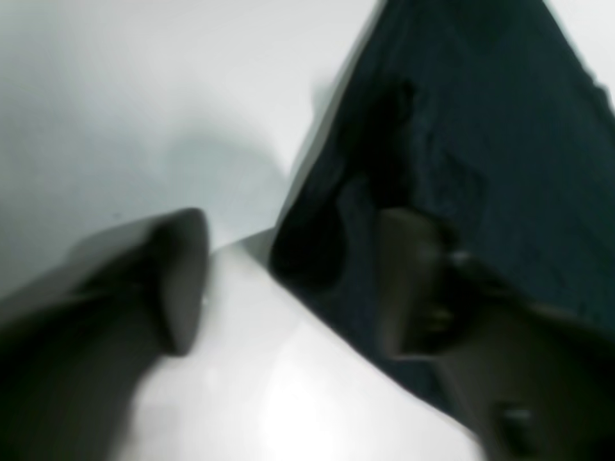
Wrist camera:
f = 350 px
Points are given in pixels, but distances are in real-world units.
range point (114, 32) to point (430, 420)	19.7 cm
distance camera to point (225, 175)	12.4 cm
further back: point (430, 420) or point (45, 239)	point (430, 420)
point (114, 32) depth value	11.1 cm
